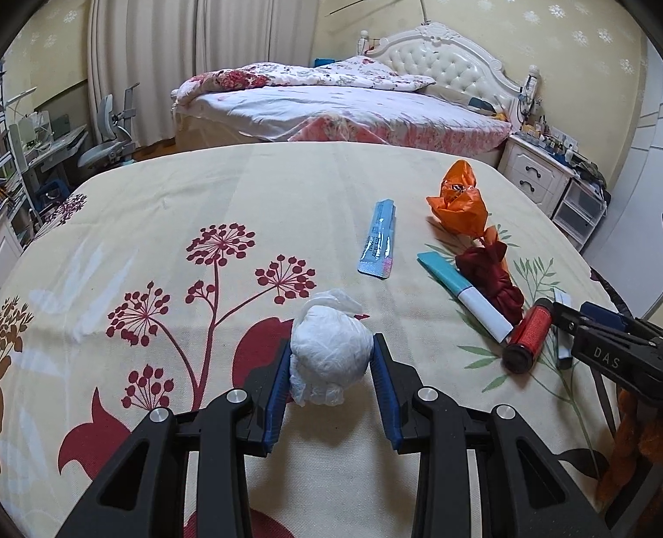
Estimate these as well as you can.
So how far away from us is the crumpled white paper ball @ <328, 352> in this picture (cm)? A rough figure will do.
Around 10 cm
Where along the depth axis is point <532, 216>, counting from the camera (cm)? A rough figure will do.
Around 30 cm
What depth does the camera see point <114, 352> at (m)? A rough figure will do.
Around 0.12 m
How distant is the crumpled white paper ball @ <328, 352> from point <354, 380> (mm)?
Around 18 mm
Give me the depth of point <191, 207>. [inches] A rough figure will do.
Around 9 in
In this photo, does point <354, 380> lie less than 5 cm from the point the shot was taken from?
Nope
